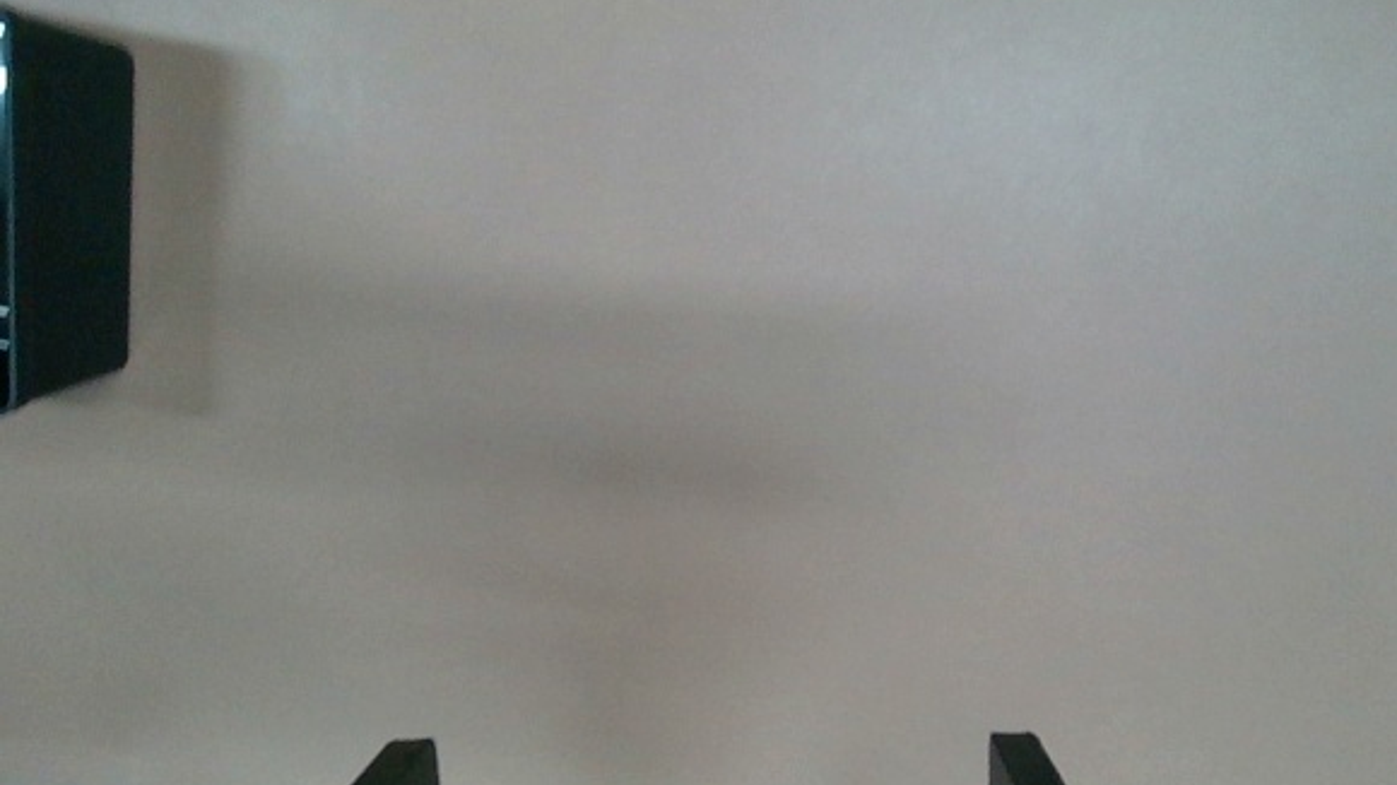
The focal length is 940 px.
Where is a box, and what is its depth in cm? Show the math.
Position in the image: (61, 215)
Edges: (67, 30), (67, 388)
Size in pixels = 388 - 30 = 358 px
Physical size ≈ 21.7 cm
Depth = focal length × physical size / size in pixels = 940 × 21.7 / 358 = 57.0 cm
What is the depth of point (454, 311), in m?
0.628
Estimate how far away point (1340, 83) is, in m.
0.543
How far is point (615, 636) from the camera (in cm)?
66.9
